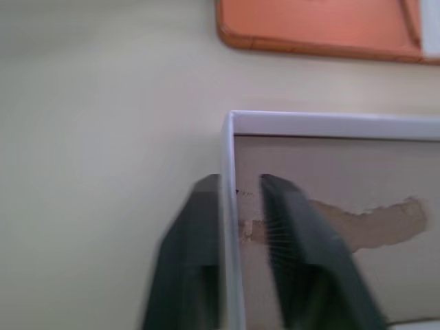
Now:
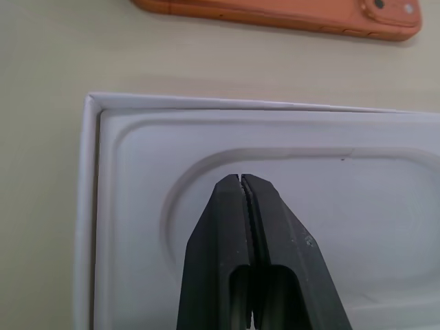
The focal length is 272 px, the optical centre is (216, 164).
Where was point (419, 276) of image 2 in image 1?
out of view
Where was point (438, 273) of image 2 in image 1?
out of view
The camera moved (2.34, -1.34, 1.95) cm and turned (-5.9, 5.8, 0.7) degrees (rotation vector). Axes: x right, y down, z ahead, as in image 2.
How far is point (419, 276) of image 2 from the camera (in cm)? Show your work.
In image 1: out of view, so can't triangulate
Estimated depth ≈ 10.5 cm
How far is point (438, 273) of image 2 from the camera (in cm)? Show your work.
In image 1: out of view, so can't triangulate
Estimated depth ≈ 10.6 cm
